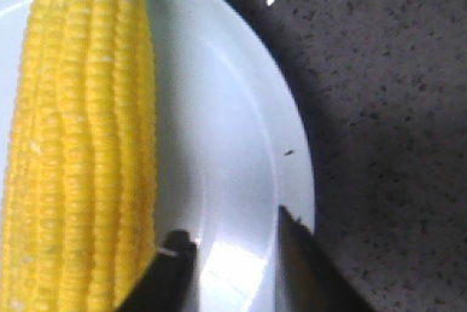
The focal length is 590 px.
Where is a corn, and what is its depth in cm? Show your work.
Location: (76, 231)
Opposite edges: (10, 147), (154, 158)
Apparent size = sqrt((154 - 10)**2 + (158 - 147)**2) = 144 px
Physical size ~ 4.5 cm
Distance = focal length * physical size / apparent size = 590 * 4.5 / 144 = 18.4 cm
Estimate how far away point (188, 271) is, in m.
0.104
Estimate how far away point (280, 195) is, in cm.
20.2
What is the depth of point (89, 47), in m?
0.184
